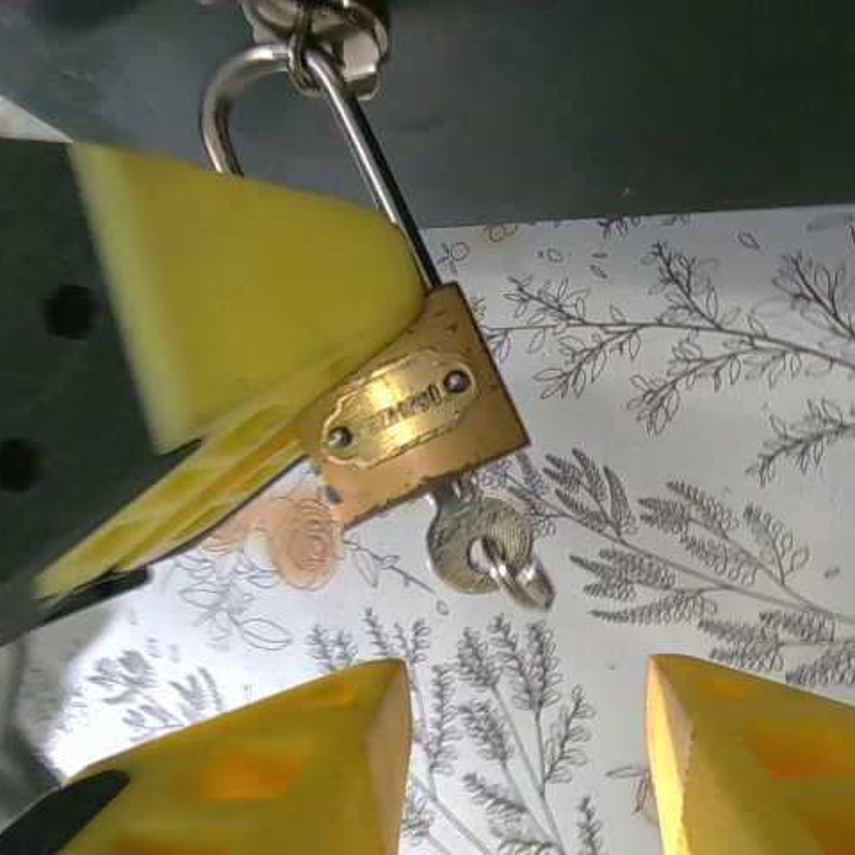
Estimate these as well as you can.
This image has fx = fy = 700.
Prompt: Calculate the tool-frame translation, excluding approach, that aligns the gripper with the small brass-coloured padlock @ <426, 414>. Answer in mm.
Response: 14 mm to the left, 33 mm up

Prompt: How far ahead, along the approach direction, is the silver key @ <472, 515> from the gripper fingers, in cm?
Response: 1.7 cm

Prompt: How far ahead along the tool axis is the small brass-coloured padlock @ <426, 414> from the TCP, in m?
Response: 0.017 m

